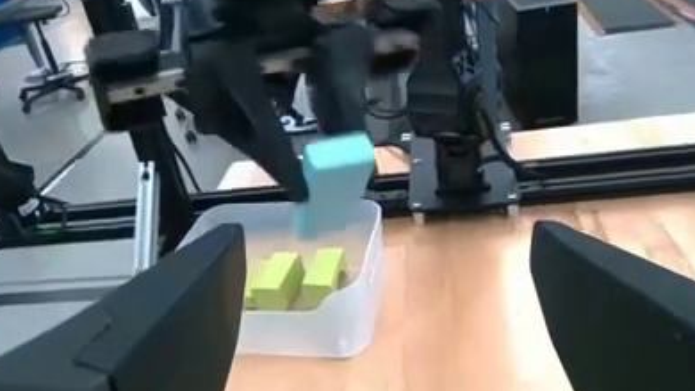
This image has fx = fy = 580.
How far from the camera would you say the block at (341, 174) is? Answer: I'd estimate 266 mm.
Is it the surface at (344, 322) or the surface at (546, 254) that's closer to the camera? Answer: Should be the surface at (546, 254).
If I'm looking through this camera, how far away is the surface at (214, 65)? Answer: Close to 272 mm.
How far away from the viewer does the surface at (95, 152) sit? Answer: I'd say 3146 mm.
Give an estimate of the distance between the block at (341, 174) and the surface at (95, 152). Answer: Just about 3208 mm.
From the camera, how far is the surface at (457, 97)? Answer: It's roughly 591 mm from the lens.
Could you tell me how far apart the surface at (161, 349) and the surface at (546, 254) really are? Answer: My estimate is 67 mm.
What distance is the surface at (161, 349) from the camera at? Answer: Estimated at 68 mm.
